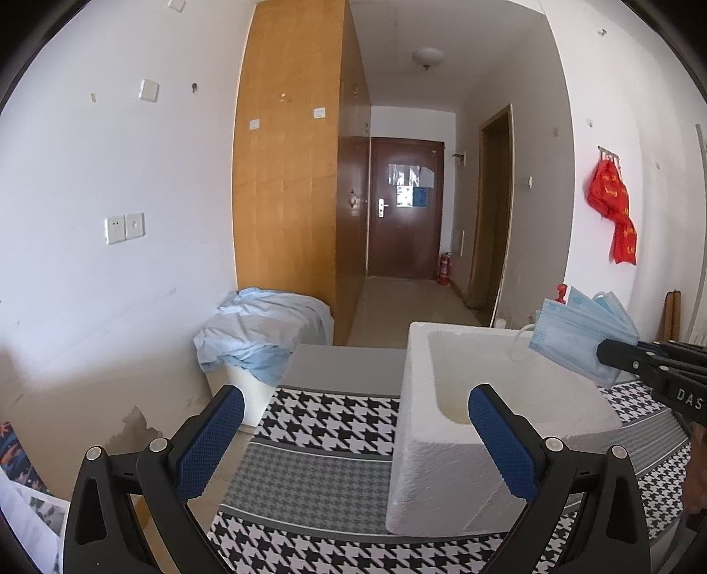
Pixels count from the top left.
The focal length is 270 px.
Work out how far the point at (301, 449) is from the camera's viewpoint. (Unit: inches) Approx. 12.4 in
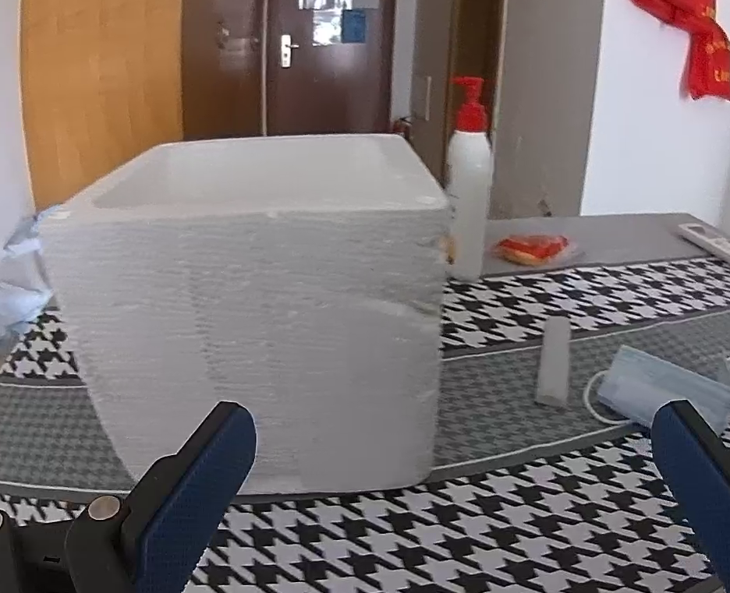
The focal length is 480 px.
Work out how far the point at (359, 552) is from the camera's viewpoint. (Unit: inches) Approx. 8.6 in
